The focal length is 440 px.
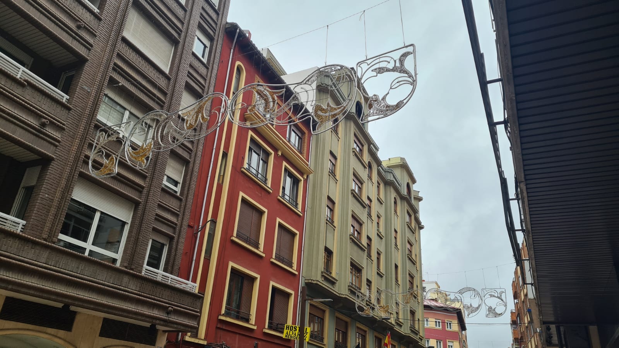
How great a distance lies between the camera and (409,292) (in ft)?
124

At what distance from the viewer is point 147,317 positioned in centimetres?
1255

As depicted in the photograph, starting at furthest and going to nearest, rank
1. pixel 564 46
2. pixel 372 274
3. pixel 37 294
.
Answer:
pixel 372 274, pixel 37 294, pixel 564 46

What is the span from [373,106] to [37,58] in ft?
32.2

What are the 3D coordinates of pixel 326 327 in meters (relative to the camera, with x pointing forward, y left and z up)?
(23.69, -0.92, -8.25)

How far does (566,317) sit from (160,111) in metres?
17.0

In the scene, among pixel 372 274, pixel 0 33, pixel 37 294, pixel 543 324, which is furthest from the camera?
pixel 372 274

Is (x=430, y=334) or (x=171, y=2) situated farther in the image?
(x=430, y=334)

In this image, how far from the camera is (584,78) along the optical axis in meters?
6.37

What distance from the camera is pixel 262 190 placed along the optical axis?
20.8m

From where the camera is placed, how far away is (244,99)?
2103cm

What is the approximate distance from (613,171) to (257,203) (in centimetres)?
1443

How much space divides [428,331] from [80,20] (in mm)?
69010

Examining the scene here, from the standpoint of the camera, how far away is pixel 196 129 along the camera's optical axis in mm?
16844

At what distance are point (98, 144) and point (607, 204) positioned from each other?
12.5 m

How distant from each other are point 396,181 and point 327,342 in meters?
19.9

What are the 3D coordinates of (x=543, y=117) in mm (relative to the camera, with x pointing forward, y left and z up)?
(7066, -3741, 901)

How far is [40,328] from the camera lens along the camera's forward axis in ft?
34.9

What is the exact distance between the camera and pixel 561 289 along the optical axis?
1416 centimetres

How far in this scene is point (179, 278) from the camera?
47.7 feet

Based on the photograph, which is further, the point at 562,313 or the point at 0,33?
the point at 562,313

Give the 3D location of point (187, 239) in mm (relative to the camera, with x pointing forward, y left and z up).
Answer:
(16125, 4470, -2394)
